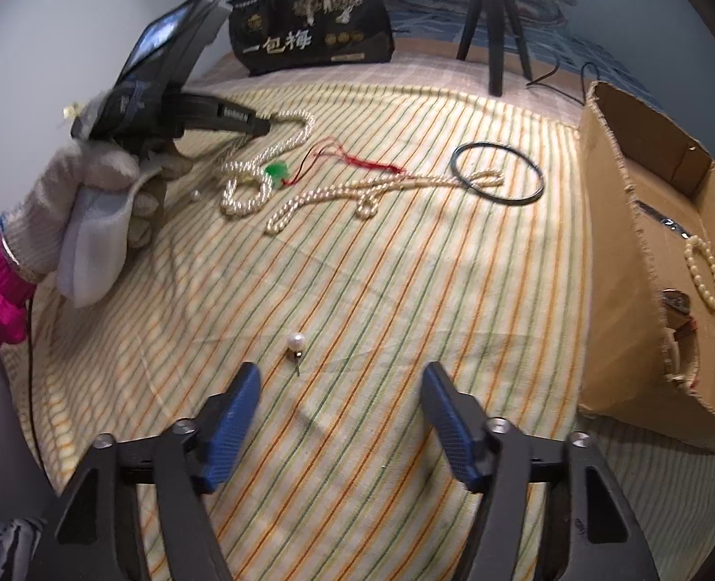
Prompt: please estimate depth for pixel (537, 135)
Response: 20.0 cm.

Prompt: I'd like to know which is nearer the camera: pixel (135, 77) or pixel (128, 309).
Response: Pixel (135, 77).

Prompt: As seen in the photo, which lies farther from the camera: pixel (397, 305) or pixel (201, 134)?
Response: Pixel (201, 134).

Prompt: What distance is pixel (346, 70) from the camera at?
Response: 31.6 cm.

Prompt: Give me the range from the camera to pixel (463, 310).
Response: 13.6 cm.

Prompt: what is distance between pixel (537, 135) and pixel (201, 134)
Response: 34.2 cm.

